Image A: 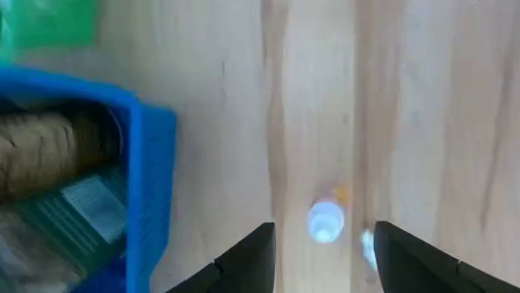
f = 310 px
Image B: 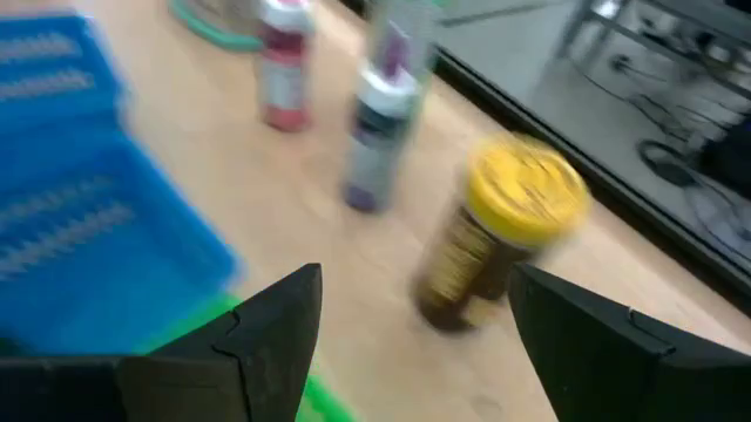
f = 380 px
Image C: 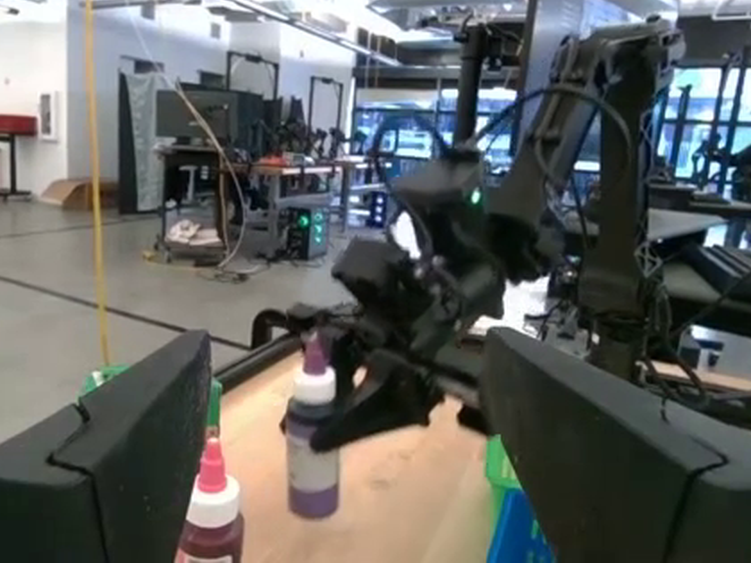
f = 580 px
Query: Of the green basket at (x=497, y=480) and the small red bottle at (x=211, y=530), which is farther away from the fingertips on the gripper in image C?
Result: the green basket
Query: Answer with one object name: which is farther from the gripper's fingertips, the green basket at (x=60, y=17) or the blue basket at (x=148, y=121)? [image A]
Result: the green basket
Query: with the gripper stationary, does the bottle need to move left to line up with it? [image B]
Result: no
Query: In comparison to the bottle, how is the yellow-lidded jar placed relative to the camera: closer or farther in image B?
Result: closer
